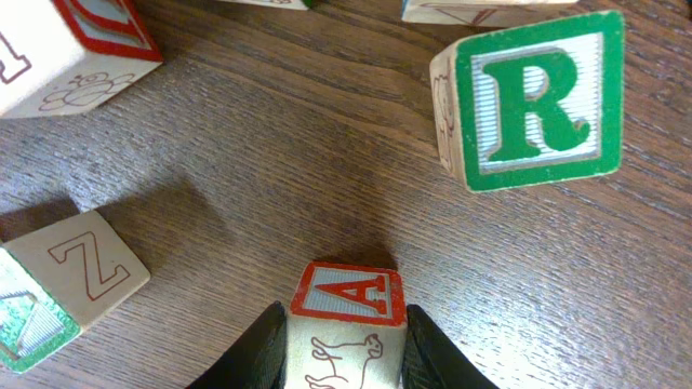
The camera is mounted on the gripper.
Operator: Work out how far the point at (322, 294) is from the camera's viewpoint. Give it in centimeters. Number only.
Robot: 9.2
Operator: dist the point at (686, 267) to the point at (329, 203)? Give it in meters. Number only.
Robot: 0.107
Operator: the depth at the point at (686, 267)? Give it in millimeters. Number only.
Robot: 103
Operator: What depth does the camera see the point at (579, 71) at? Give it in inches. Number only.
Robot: 2.5
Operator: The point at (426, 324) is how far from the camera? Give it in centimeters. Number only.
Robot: 7.9
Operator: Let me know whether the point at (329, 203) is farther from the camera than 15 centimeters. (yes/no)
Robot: no
